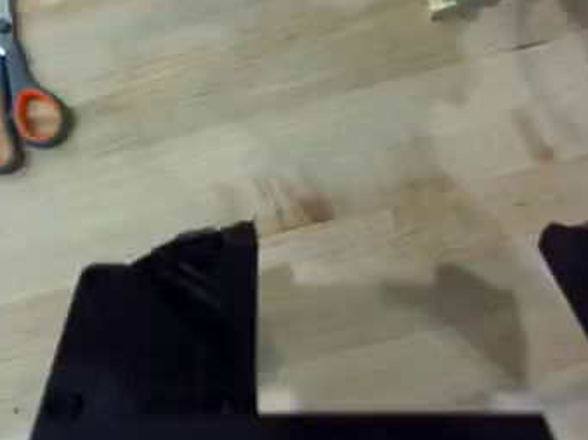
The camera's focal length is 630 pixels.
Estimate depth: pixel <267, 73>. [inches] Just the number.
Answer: 18.9
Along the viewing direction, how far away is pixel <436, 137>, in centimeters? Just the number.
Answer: 46.7
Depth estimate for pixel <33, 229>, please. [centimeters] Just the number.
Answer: 46.2
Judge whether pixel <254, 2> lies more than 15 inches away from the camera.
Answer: yes
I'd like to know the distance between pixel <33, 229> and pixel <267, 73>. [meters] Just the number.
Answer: 0.212
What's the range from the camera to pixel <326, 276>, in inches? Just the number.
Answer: 17.8
